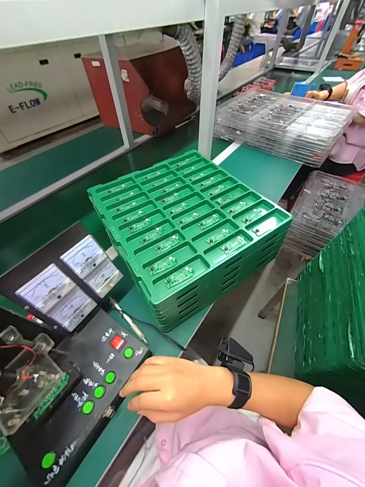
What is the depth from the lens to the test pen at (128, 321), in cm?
43.7
